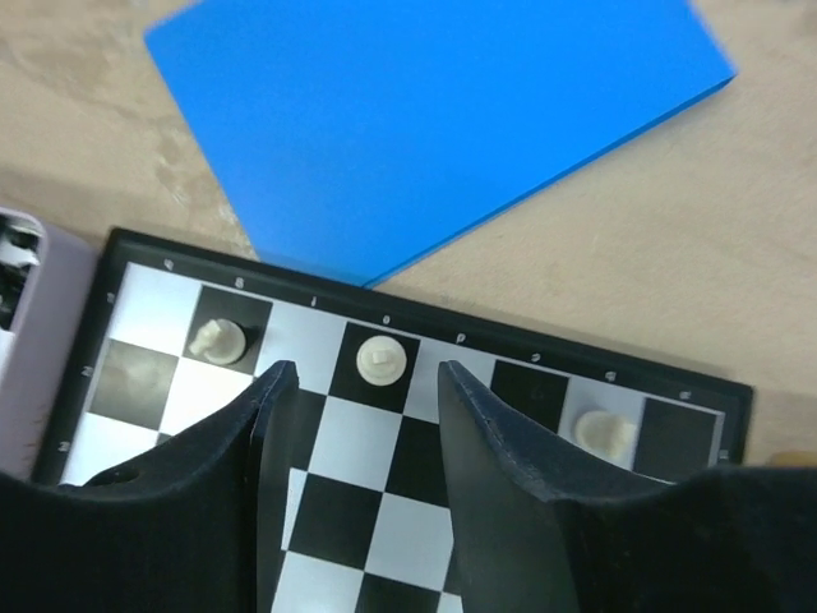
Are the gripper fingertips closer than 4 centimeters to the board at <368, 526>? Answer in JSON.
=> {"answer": false}
